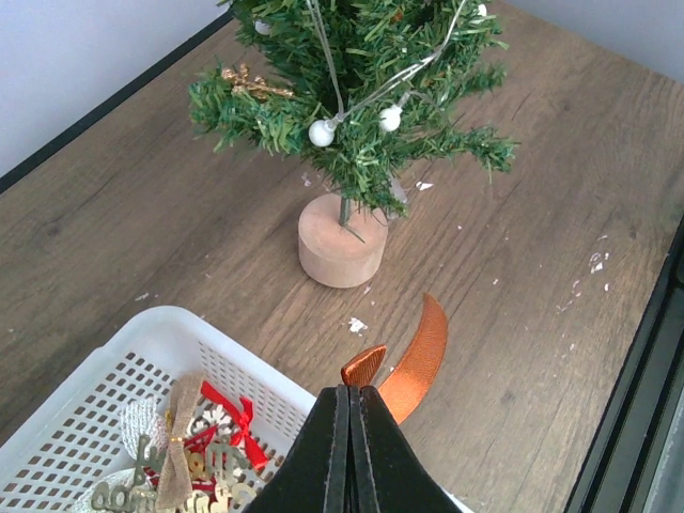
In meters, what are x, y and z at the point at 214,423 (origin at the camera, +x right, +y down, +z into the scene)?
(-0.125, 0.154, 0.393)

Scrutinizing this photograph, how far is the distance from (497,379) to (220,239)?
0.344 m

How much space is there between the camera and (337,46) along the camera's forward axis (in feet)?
0.792

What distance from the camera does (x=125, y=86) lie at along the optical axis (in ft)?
2.016

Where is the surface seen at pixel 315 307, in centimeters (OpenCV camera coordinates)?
(-3.4, 5.2, 46.1)

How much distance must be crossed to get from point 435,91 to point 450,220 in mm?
252

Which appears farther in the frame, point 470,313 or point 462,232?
point 462,232

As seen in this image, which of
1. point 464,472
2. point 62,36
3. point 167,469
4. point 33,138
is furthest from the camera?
point 33,138

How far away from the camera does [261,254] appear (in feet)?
1.595

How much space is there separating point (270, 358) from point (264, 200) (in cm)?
19.6

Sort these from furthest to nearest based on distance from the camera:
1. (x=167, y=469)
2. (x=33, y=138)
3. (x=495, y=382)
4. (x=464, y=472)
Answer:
(x=33, y=138)
(x=495, y=382)
(x=464, y=472)
(x=167, y=469)

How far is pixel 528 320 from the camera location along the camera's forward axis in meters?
0.464

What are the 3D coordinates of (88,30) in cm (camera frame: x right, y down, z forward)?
(-33.1, -29.4, 53.0)

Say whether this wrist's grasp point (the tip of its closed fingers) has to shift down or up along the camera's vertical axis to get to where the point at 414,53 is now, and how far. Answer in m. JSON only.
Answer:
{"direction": "up", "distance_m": 0.154}

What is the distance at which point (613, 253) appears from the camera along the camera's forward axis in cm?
50.5

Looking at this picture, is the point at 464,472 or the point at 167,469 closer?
the point at 167,469

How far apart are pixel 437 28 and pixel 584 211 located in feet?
1.291

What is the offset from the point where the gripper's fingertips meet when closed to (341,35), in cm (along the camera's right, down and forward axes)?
(-0.3, -16.3, 14.4)

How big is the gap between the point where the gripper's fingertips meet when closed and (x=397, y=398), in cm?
2.0

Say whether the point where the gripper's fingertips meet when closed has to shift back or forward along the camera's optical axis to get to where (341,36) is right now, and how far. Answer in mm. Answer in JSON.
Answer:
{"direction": "forward", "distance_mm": 144}

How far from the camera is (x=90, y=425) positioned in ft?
1.088

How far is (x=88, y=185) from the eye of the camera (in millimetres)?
518

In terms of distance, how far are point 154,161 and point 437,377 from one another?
0.436m

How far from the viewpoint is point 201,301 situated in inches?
18.05

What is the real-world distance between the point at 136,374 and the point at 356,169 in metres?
0.253

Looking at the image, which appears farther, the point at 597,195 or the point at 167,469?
the point at 597,195

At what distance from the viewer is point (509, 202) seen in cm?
53.1
